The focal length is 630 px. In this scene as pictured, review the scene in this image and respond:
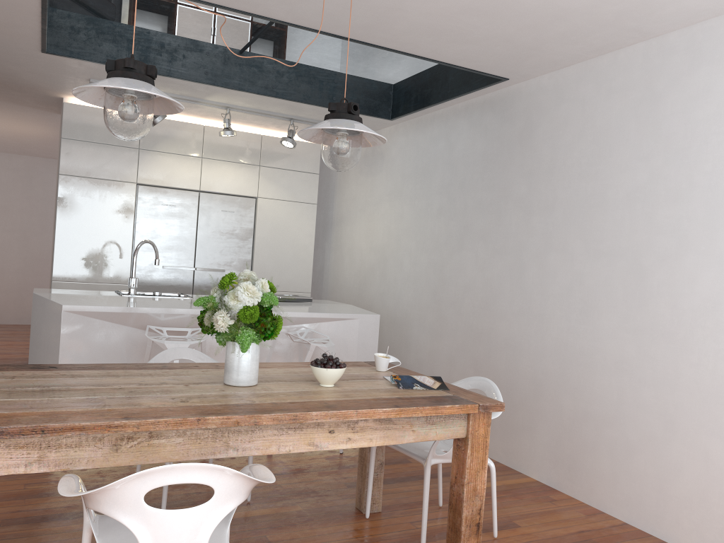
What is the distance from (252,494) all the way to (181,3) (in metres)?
3.01

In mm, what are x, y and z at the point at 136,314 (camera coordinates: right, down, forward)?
(-1390, 264, 3870)

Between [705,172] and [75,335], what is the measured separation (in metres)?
3.51

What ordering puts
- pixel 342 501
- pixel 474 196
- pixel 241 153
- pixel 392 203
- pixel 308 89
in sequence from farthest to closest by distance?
pixel 241 153
pixel 392 203
pixel 308 89
pixel 474 196
pixel 342 501

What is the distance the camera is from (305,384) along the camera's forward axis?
2509 millimetres

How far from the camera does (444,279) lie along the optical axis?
189 inches

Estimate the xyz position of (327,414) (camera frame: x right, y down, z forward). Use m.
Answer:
(-0.12, 0.47, 2.07)

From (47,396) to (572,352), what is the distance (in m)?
2.74

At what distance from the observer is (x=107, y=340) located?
3.84 metres

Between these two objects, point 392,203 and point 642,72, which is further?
point 392,203

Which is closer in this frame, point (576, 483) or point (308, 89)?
point (576, 483)

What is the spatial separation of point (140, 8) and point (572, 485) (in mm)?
3996

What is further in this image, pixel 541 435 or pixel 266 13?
pixel 541 435

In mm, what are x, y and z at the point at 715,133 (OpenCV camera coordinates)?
(1642, -643, 2916)

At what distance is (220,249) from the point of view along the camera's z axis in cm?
603

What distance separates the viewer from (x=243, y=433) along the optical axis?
200 centimetres

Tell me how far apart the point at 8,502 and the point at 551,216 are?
327 centimetres

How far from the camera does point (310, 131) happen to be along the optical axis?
2624 millimetres

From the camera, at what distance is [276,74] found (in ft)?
16.2

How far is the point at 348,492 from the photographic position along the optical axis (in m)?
3.38

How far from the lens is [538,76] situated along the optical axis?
400 cm

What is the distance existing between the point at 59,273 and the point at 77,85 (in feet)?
5.18

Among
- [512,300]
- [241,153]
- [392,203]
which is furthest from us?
[241,153]
